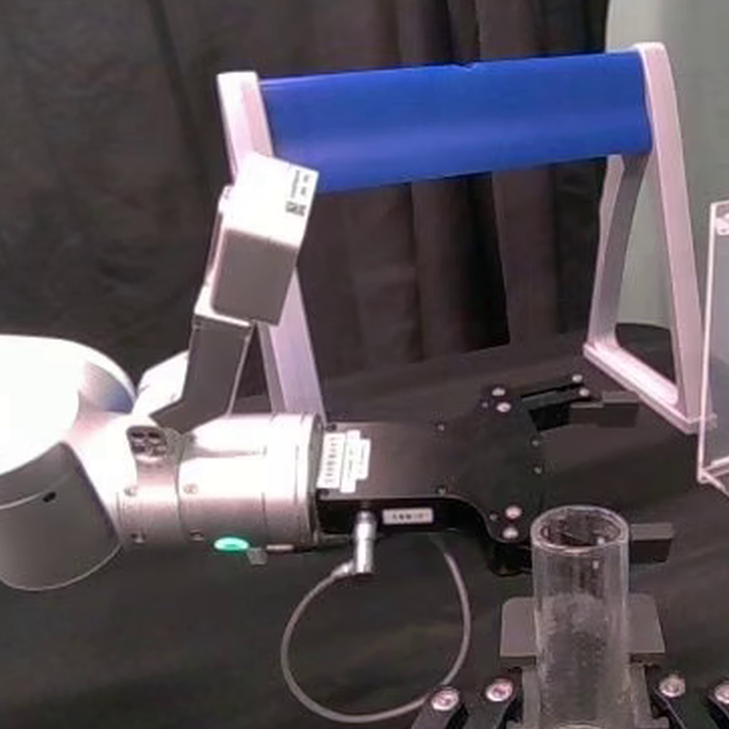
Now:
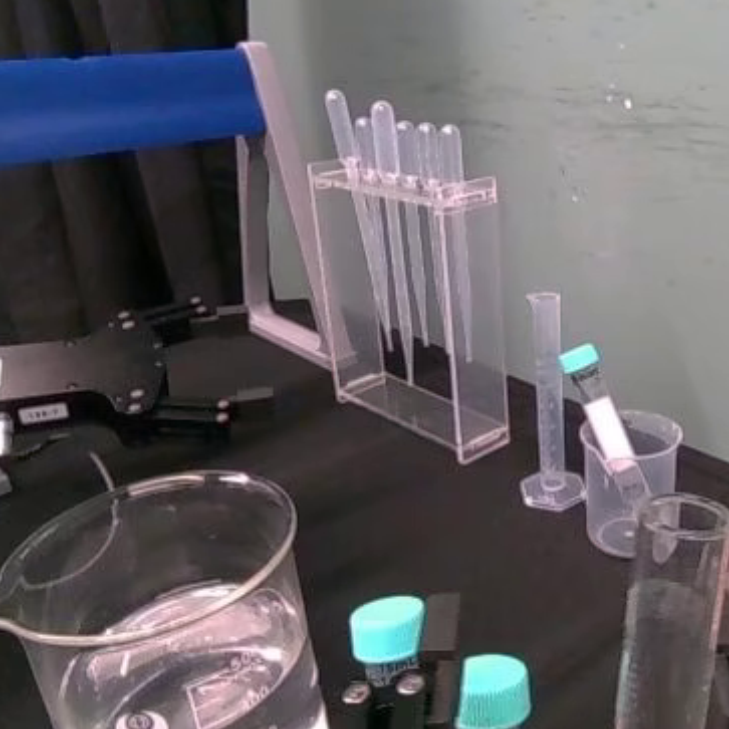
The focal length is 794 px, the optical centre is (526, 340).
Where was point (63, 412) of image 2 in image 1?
[428, 517]
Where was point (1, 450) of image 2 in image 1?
[362, 564]
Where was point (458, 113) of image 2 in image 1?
out of view
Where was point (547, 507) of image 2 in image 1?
out of view
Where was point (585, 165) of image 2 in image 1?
out of view
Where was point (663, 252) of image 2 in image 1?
out of view
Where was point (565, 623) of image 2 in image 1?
out of view
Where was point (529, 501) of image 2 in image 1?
out of view
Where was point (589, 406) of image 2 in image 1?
out of view
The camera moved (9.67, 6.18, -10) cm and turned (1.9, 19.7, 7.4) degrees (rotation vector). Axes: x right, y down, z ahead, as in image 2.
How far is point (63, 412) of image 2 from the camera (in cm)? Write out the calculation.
In image 1: (428, 517)
Lens distortion: small
Corrected for the turn = (428, 517) rotated by (-1.9, -19.7, -7.4) degrees = (154, 597)
Parallax in y = 597 − 412 = 185 px
Pixels from centre = 597 − 340 = 257 px
Depth = (focal length × move down − pixels from centre × move ahead) / parallax = (794 × 6.18 − 257 × (-10)) / 185 = (4906.92 − (-2570)) / 185 = 7476.92 / 185 = 40.4 cm
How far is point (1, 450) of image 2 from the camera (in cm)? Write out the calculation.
In image 1: (362, 564)
Lens distortion: too large to triangulate
Depth ≈ 37.7 cm
